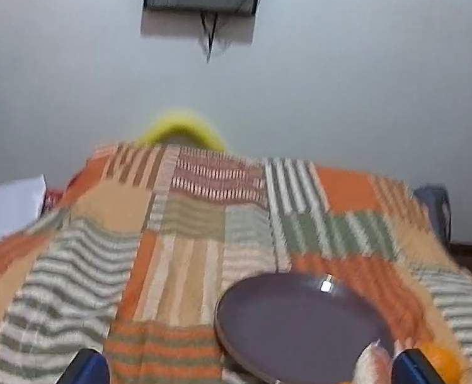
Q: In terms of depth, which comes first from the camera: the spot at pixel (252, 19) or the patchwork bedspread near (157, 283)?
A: The patchwork bedspread near (157, 283).
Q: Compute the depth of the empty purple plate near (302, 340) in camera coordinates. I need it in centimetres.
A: 37.4 cm.
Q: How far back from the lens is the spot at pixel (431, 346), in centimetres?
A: 32.1 cm.
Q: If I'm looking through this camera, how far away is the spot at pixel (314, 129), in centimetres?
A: 152.2 cm.
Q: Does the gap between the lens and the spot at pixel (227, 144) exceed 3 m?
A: No.
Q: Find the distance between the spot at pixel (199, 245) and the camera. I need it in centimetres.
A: 53.5 cm.
